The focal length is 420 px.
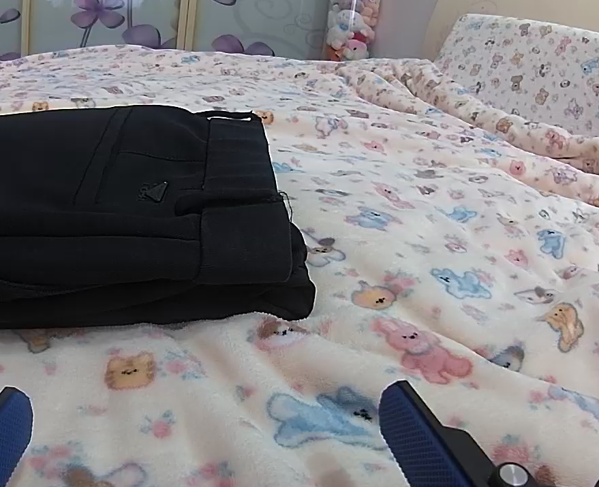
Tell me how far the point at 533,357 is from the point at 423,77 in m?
0.944

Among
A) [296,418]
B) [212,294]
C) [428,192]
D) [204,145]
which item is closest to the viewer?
[296,418]

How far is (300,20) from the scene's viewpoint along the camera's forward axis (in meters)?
2.063

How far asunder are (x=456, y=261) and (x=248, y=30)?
210.3 cm

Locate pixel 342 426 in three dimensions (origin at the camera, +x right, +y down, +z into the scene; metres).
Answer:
(0.018, 0.066, 0.143)

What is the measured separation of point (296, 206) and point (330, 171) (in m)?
0.102

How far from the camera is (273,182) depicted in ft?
0.793

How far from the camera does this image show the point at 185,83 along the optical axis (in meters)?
0.771

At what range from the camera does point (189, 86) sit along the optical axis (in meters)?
0.714

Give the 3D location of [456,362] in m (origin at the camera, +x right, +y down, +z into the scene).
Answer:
(0.070, 0.049, 0.167)

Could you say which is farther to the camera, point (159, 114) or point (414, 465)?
point (159, 114)

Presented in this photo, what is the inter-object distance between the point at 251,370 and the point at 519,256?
0.867 ft

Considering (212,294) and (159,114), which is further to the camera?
(159,114)

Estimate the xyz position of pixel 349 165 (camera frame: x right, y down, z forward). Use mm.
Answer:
(54, -79, 427)

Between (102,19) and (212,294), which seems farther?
(102,19)

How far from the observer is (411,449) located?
0.314 feet

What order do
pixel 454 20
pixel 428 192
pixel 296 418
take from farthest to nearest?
pixel 454 20
pixel 428 192
pixel 296 418

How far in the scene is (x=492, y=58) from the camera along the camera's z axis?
2.979 feet

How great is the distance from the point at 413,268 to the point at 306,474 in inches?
6.38

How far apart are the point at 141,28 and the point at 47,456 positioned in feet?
7.251

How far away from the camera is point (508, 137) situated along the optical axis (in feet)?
2.383

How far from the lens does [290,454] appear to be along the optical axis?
124 millimetres

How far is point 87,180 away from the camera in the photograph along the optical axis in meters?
0.215
